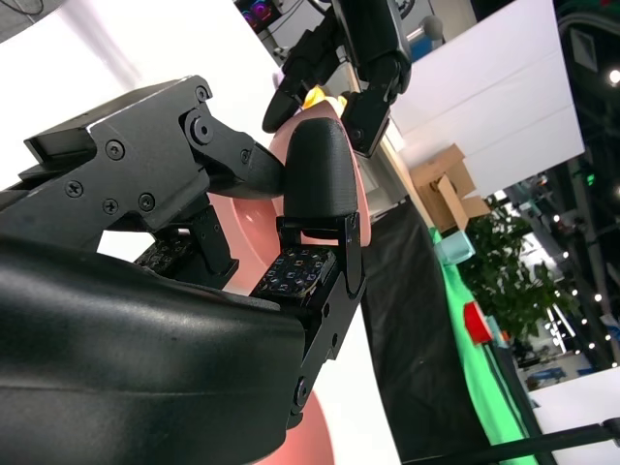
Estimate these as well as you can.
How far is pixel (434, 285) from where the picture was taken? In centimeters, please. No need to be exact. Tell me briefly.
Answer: About 90 cm from the camera.
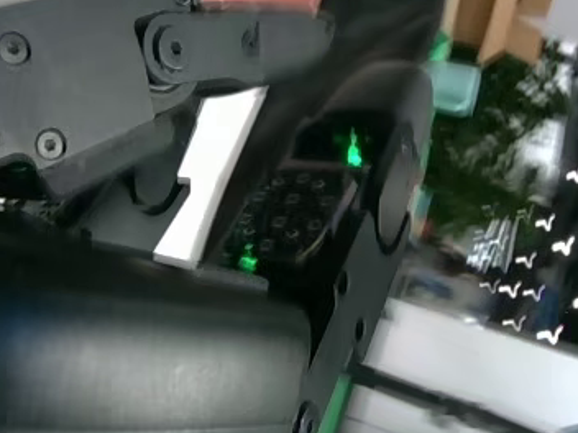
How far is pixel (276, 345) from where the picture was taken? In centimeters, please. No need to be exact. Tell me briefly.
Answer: About 8 cm from the camera.
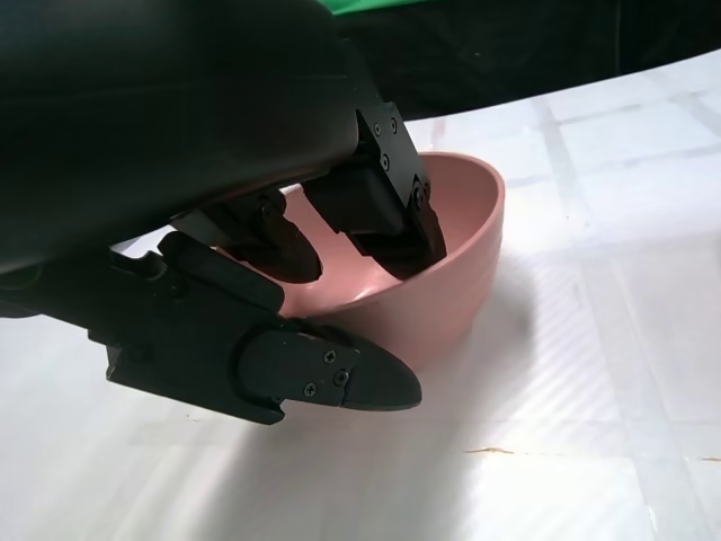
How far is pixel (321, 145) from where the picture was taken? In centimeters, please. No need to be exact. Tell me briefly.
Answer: About 8 cm from the camera.
